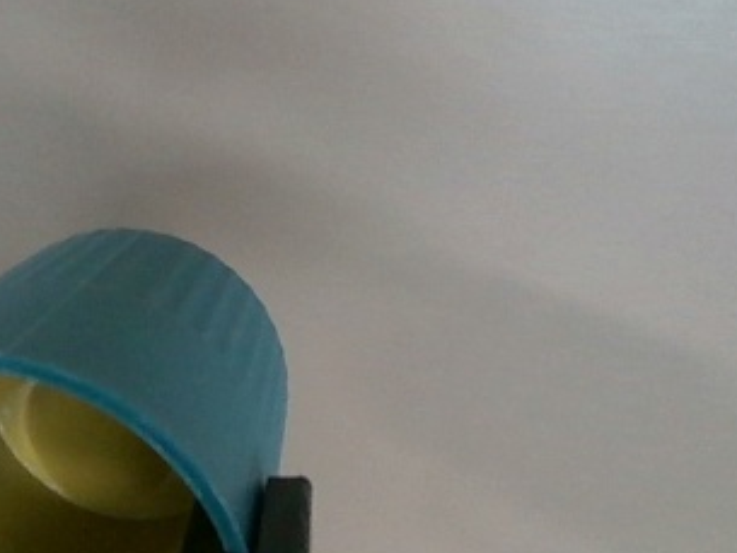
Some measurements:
[request] Depth check: is the surface at (199, 368) in front of the surface at (351, 431) from the camera's point of view?
[reply] Yep
[request] Depth check: is the surface at (624, 363) in front of the surface at (76, 356) from the camera's point of view?
[reply] Nope
[request] Depth check: is the surface at (486, 460) in front of the surface at (165, 252) from the camera's point of view?
[reply] Nope
[request] Checking: how far is the surface at (619, 515) from my camera right now in inches? Number only.
[reply] 14.6
[request] how far is the surface at (199, 368) from the surface at (619, 515) in real life
Use inches. Number only.
[reply] 10.3
